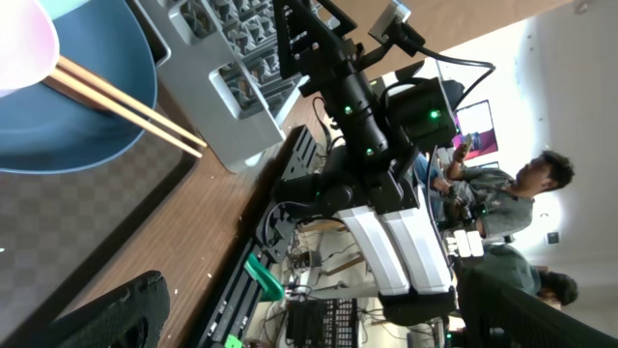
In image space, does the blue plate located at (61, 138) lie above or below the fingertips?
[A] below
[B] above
B
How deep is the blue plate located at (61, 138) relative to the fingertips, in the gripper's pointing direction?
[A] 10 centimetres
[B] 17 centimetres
B
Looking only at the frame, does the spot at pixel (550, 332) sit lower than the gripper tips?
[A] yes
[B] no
A
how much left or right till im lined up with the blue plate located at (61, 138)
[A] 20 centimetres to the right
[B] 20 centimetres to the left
B
